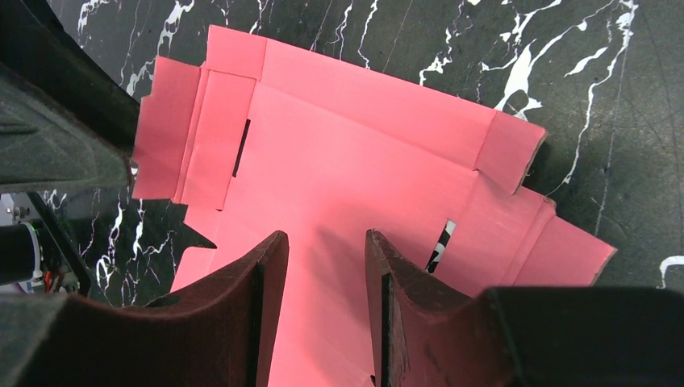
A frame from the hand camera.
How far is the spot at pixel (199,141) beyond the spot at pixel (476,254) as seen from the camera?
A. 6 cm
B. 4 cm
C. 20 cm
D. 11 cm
A
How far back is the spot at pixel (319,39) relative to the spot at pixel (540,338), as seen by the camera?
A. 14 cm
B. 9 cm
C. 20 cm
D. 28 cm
A
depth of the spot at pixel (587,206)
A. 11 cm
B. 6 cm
A
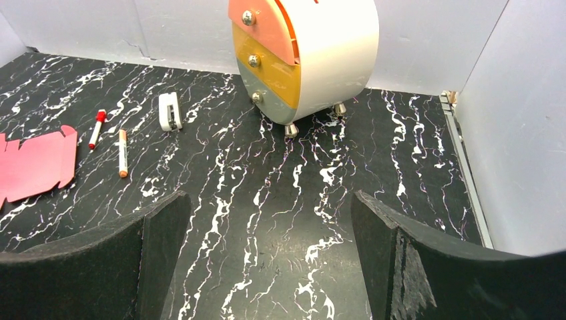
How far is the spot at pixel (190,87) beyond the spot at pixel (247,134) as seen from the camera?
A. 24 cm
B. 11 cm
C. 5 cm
B
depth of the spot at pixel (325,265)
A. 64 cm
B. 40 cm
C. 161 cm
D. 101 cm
B
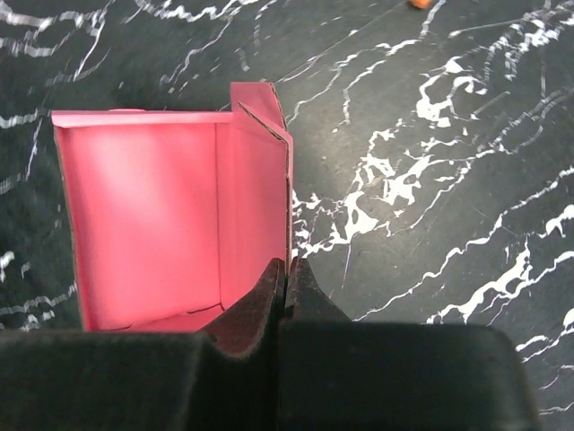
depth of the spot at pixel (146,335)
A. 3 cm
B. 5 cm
A
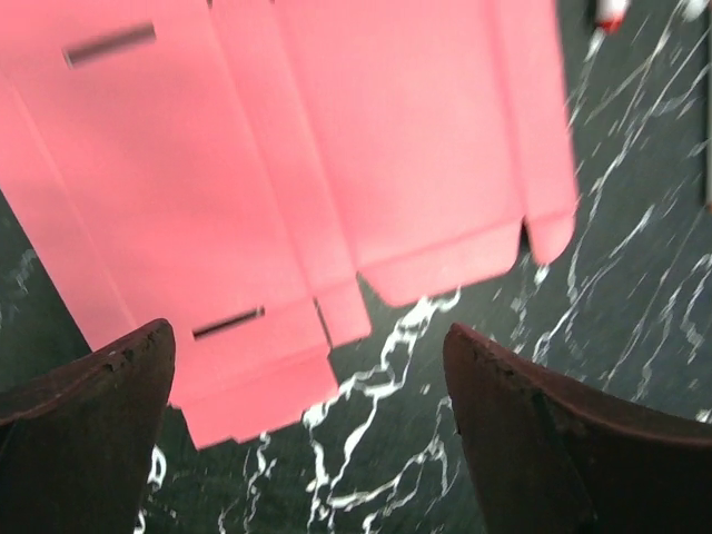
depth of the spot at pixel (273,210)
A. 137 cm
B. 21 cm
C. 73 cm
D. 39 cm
B
